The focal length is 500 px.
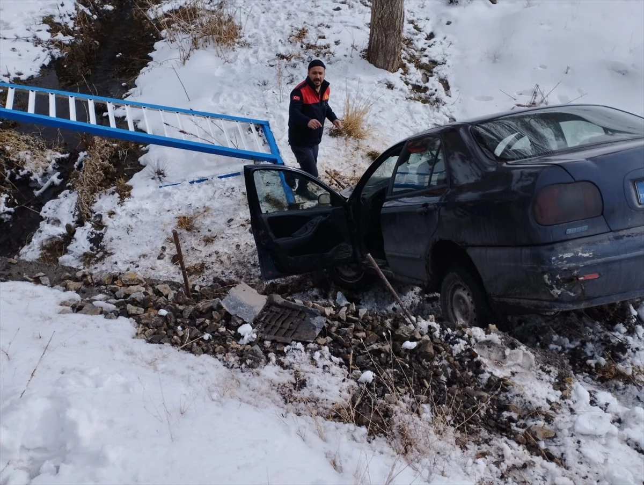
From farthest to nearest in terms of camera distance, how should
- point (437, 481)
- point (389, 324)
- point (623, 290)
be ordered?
point (389, 324) → point (623, 290) → point (437, 481)

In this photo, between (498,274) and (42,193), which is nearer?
(498,274)

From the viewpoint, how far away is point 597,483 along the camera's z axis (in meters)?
2.33

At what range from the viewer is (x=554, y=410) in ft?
9.02

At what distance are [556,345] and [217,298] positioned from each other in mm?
2559

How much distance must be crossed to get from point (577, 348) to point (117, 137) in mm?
5264

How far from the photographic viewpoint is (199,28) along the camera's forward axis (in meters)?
9.45

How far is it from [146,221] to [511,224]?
4823mm

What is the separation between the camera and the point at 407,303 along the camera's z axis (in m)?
4.60

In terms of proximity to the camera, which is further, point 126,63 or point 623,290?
point 126,63

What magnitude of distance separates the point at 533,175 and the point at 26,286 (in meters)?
4.08

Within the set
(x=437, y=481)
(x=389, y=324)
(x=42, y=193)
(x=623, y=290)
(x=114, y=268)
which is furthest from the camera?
(x=42, y=193)

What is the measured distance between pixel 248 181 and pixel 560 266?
250cm

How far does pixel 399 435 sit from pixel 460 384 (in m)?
0.60

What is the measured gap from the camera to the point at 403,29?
9.77m

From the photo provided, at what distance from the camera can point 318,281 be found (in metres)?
5.06

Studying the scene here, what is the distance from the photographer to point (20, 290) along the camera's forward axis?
13.6 ft

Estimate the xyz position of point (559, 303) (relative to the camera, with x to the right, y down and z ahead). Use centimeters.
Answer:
(130, 34, 272)

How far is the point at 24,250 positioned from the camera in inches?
240

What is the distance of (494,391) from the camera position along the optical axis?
9.48 feet

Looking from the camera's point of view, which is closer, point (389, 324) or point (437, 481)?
point (437, 481)

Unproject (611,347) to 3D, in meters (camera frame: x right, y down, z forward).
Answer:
(1.88, 0.68, 3.22)

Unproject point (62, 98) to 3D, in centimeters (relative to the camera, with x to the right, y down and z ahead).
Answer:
(-351, -195, 671)
